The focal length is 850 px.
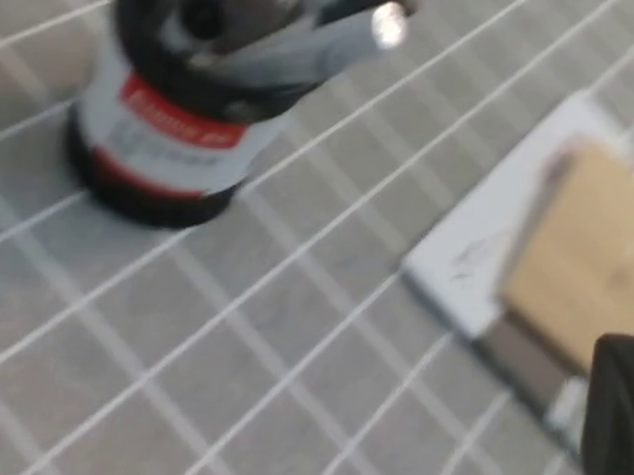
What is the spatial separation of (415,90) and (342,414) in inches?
7.99

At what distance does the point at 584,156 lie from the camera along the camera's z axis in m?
0.507

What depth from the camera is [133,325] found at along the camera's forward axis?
0.342 meters

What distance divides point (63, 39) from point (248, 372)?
0.178 m

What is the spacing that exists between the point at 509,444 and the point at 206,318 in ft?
0.494

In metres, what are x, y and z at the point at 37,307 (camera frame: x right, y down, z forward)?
(-0.107, 0.027, 0.330)

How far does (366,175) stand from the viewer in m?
0.434

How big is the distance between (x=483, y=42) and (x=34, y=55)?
27.3 cm

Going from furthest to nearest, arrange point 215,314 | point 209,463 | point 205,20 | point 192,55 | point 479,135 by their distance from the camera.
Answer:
point 479,135
point 215,314
point 209,463
point 192,55
point 205,20

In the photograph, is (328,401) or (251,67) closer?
(251,67)

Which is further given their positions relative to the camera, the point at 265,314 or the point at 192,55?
the point at 265,314

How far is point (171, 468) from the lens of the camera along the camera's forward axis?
0.321 metres

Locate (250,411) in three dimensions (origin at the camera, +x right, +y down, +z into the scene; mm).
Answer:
(-27, 70, 345)

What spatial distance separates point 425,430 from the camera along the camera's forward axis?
0.374 meters

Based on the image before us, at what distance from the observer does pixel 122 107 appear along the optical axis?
316mm

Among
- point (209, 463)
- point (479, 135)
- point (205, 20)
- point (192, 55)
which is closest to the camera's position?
point (205, 20)

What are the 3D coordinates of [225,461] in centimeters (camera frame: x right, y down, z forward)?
(-3.5, 8.6, 33.1)

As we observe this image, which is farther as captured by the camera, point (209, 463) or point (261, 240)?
point (261, 240)

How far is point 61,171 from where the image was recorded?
0.363 meters

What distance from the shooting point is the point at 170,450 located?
324mm

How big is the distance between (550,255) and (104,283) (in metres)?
0.237

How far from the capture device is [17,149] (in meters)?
0.360

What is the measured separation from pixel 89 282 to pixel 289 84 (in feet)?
0.390
